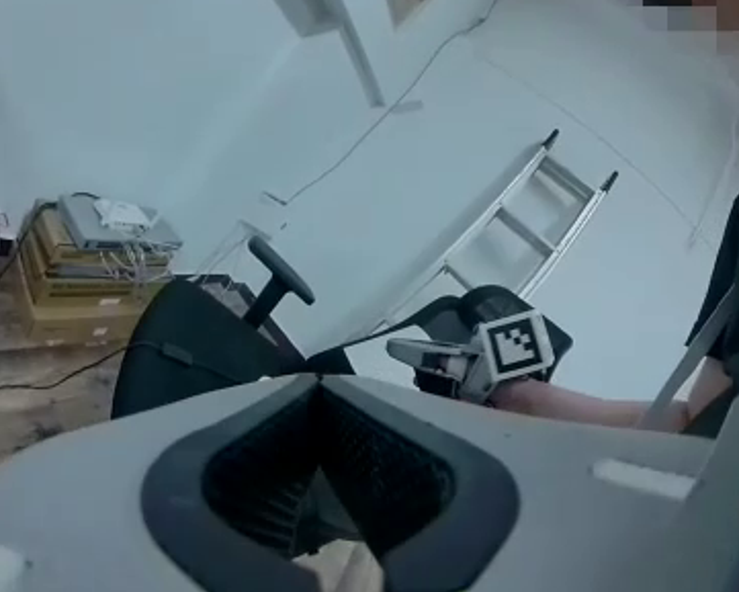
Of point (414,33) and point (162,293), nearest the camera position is point (162,293).
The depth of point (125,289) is 0.87 m.
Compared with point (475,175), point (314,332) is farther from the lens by 0.23 m.
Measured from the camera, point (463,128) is 1.50 m away.
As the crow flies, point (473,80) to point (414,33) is 0.47 m.
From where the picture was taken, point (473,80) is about 1.47 m away.
